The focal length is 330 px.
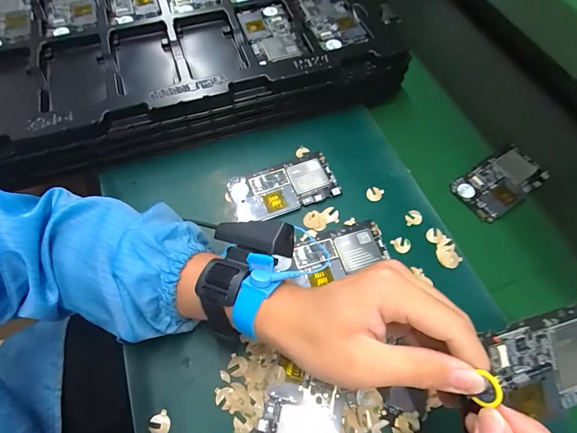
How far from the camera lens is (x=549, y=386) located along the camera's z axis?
217mm

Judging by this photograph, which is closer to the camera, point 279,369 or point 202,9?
point 279,369

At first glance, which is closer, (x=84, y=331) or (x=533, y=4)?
(x=84, y=331)

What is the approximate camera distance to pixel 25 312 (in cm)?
29.0

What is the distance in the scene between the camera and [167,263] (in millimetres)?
271

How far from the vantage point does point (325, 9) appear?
475 millimetres

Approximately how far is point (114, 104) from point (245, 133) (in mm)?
156

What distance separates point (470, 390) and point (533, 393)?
0.209ft

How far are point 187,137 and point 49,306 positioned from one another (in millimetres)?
234

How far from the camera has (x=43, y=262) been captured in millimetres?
283

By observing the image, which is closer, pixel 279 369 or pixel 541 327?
pixel 541 327

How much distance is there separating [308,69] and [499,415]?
374mm

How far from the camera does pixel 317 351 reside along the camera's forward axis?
209 millimetres

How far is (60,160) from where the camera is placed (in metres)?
0.379

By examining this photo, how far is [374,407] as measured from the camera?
28.8 centimetres

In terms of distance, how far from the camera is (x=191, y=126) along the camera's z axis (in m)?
0.404

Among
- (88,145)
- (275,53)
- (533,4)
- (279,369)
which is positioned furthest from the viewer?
(533,4)

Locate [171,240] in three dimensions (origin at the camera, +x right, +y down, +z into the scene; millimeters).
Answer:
(-101, 20, 284)

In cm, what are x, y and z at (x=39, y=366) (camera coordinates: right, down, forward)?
(-30.9, 18.5, 41.2)

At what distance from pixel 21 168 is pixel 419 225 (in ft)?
1.472

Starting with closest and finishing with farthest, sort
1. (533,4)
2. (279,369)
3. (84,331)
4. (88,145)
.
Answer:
(279,369) → (88,145) → (84,331) → (533,4)

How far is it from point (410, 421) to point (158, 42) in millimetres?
527

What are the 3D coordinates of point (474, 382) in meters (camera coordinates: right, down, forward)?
(0.105, 0.093, 0.187)
